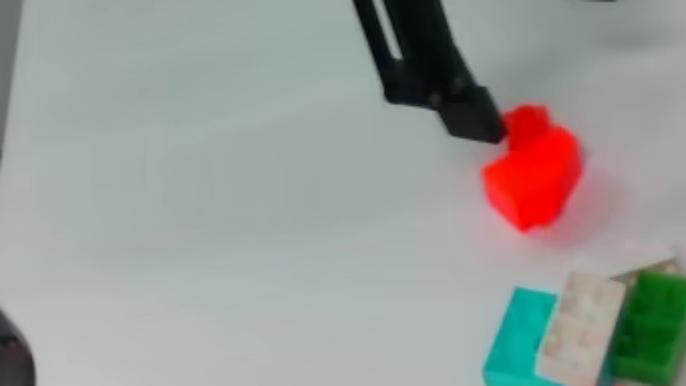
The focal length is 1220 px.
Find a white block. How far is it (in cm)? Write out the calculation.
Position in the image: (584, 318)
Endpoints: (550, 320), (613, 341)
Size in the image = √((613 − 550)² + (341 − 320)²) = 66 px
True size ≈ 1.7 cm
Depth = focal length × true size / size in the image = 1220 × 1.7 / 66 = 31.4 cm
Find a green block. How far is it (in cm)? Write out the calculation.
Position in the image: (654, 328)
Endpoints: (640, 380), (671, 276)
Size in the image = √((671 − 640)² + (380 − 276)²) = 109 px
True size ≈ 3.2 cm
Depth = focal length × true size / size in the image = 1220 × 3.2 / 109 = 35.8 cm
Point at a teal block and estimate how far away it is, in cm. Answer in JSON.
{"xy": [507, 368], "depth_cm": 33.7}
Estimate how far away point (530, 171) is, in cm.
38.5
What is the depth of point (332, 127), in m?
0.45
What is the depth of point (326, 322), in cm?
38.5
